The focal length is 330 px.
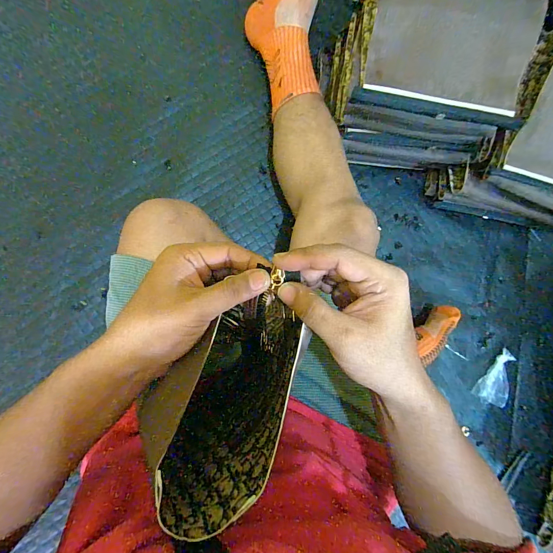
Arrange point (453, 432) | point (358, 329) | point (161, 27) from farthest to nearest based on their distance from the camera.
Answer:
point (161, 27), point (453, 432), point (358, 329)

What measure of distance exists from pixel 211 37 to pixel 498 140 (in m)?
0.537

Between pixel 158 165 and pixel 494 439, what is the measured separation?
818 millimetres

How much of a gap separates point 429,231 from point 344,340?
1.630 ft

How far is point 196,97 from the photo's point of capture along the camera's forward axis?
2.043ft

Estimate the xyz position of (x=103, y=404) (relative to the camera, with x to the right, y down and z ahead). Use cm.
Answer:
(-12.5, 9.3, 23.6)

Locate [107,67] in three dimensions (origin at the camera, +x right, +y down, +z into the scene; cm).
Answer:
(-30.0, -36.9, 57.7)

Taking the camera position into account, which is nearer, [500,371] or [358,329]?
[358,329]

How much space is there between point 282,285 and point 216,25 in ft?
1.990

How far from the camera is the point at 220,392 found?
25.9 centimetres

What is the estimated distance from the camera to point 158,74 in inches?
23.71

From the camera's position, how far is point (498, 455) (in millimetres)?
620

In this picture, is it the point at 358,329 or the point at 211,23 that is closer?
the point at 358,329

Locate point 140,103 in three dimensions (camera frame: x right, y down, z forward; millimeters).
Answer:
(-249, -316, 596)

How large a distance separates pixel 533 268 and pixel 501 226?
117 millimetres

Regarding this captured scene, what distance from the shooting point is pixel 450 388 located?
631 mm

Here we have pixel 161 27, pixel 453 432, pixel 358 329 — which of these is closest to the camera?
pixel 358 329

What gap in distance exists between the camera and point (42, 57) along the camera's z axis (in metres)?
0.532

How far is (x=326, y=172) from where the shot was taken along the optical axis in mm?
491

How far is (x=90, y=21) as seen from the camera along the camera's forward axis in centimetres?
55.1

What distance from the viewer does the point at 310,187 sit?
495 mm

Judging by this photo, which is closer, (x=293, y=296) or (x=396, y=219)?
(x=293, y=296)

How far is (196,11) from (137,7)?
10.0 centimetres
